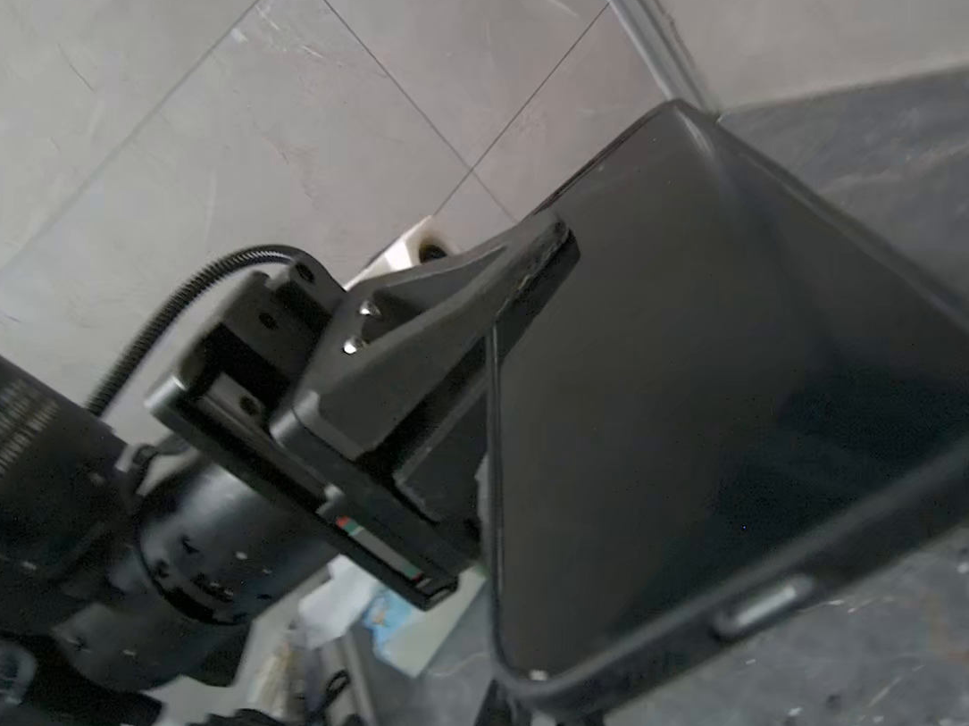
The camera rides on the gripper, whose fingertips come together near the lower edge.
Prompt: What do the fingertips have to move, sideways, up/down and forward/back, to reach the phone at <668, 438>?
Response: Right 1.7 cm; up 3.9 cm; forward 1.1 cm

